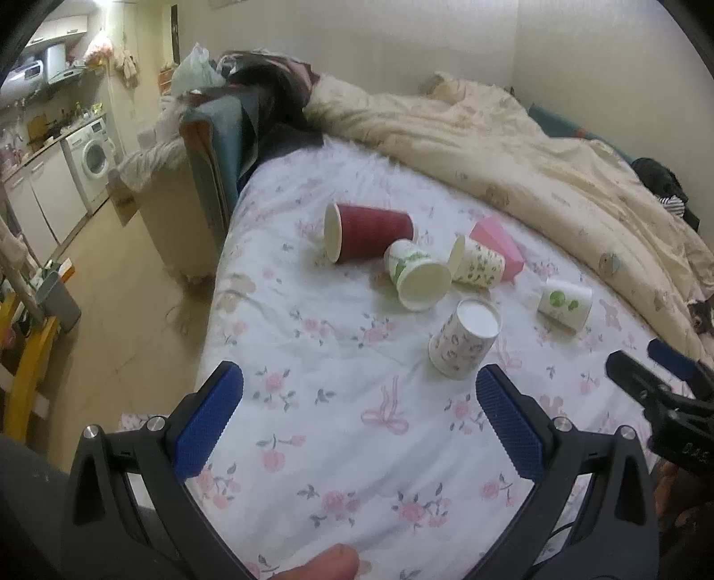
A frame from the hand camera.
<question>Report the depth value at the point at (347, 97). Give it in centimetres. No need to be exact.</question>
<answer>93 centimetres</answer>
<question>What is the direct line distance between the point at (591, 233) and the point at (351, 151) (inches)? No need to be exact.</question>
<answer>26 inches</answer>
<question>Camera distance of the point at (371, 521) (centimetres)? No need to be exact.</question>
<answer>17 centimetres</answer>
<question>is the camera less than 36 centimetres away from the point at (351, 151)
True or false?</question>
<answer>False</answer>
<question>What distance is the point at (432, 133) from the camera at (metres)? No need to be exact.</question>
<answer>0.66 metres</answer>
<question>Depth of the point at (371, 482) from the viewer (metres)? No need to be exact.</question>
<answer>0.20 metres</answer>
